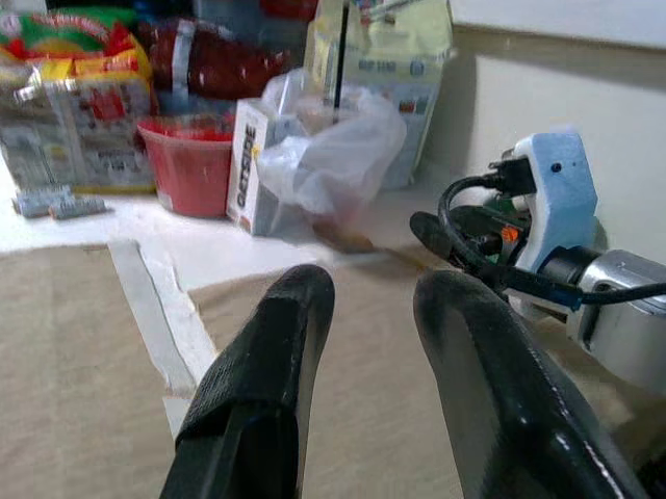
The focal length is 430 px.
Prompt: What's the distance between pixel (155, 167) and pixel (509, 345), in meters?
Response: ~0.432 m

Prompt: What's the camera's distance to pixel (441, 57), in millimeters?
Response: ~483 mm

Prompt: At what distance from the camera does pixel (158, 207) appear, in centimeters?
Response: ~46.0 cm

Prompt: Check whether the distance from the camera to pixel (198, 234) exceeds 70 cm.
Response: no

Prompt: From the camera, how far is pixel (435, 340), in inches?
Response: ~3.5 in

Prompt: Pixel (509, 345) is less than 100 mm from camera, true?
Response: yes

